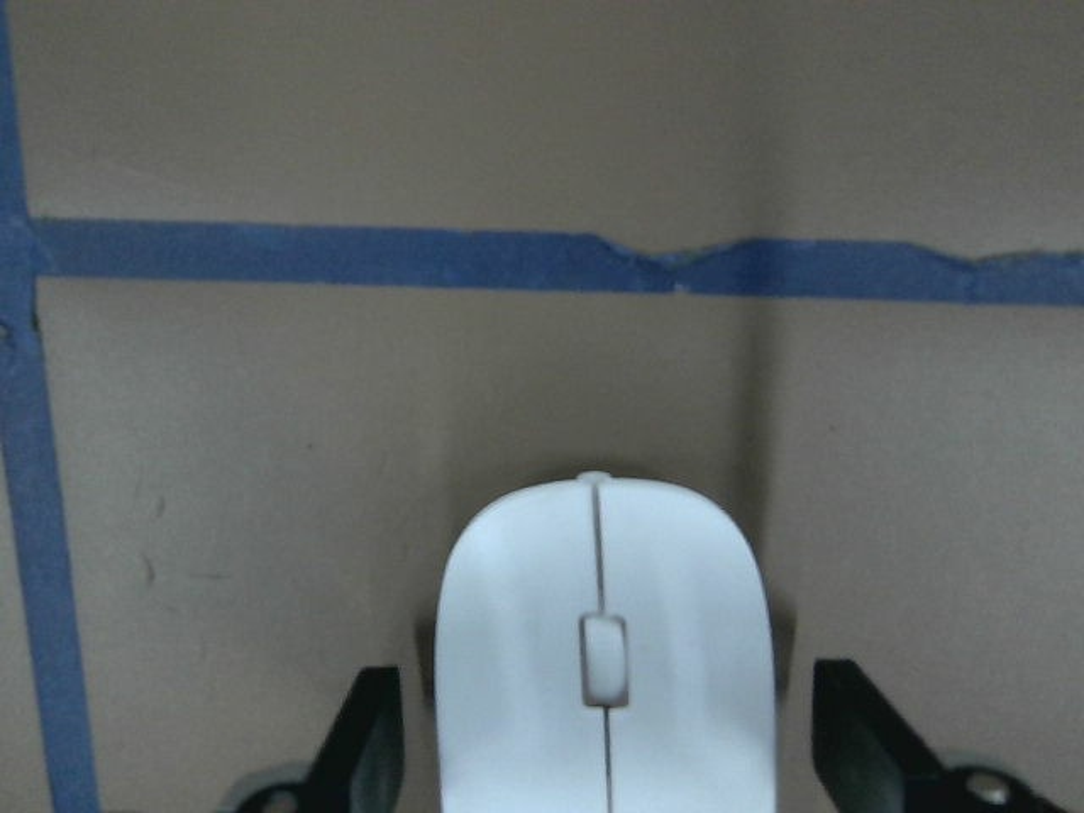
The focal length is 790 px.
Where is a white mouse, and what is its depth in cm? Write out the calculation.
Location: (603, 639)
Edges: (437, 643), (769, 643)
Size in the image = 769 - 437 = 332 px
Actual size ≈ 5.5 cm
Distance from the camera = focal length · actual size / size in the image = 790 · 5.5 / 332 = 13.1 cm
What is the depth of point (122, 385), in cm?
14.2
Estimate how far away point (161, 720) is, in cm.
15.8
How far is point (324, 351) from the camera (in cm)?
14.0
